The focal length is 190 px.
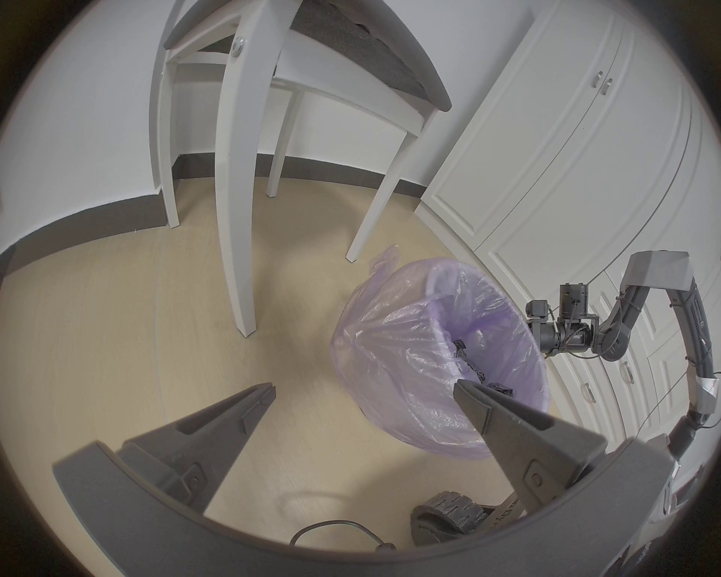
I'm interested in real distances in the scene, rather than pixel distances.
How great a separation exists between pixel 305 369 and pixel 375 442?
178 millimetres

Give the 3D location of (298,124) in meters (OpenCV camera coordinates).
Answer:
(-0.222, -0.604, 0.561)

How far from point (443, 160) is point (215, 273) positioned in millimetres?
1332

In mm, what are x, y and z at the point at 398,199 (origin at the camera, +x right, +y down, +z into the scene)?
(225, -515, 1048)

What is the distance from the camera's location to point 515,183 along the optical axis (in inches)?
22.39

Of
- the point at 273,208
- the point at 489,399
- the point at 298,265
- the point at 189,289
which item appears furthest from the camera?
the point at 273,208

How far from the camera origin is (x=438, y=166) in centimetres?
106.7

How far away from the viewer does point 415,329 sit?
156 millimetres

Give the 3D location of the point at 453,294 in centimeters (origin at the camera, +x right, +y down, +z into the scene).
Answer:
(13.0, 0.7, 25.5)

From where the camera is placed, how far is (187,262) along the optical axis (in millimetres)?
336

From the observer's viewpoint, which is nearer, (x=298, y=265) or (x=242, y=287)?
(x=242, y=287)

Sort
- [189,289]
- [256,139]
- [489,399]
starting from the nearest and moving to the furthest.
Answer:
[489,399], [256,139], [189,289]

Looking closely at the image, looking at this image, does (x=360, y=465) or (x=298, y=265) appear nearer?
(x=360, y=465)

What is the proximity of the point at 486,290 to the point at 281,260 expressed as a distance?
0.43 metres

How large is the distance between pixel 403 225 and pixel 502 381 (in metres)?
0.74

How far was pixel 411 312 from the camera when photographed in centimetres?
16.8

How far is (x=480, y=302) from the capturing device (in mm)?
277

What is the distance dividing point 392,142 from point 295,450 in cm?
114.2

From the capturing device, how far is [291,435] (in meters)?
0.24

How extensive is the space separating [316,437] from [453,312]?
11.35 inches

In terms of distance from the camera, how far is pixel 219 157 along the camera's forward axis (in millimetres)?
112

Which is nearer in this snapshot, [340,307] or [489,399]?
[489,399]

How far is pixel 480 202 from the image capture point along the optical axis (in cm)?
70.4
